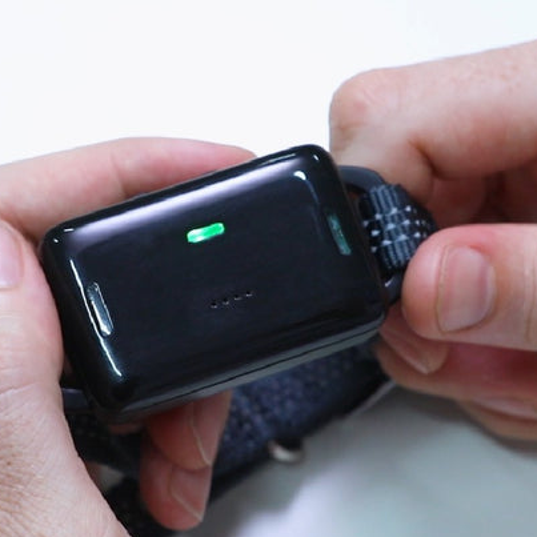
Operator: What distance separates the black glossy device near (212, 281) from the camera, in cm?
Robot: 29.4
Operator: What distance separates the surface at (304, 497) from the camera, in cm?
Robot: 35.4
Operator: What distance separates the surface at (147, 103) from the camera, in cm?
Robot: 40.2
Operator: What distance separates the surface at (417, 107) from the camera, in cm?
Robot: 35.0
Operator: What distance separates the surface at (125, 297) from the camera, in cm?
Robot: 29.2
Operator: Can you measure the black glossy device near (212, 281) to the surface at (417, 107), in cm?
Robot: 8.7
